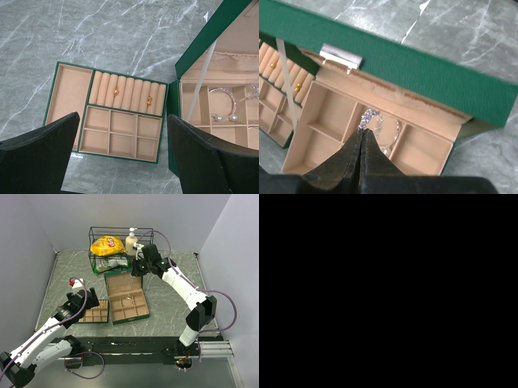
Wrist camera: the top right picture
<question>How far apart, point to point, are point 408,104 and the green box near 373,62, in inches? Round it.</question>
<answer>6 inches</answer>
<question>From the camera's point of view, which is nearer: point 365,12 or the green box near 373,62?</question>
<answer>The green box near 373,62</answer>
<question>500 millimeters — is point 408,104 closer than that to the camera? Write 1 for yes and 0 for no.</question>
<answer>1</answer>
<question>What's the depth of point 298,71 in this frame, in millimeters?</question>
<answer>405 millimeters</answer>
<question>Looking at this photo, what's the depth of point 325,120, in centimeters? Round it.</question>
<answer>41 centimeters</answer>
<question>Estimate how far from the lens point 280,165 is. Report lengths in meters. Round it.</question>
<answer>0.44 meters</answer>
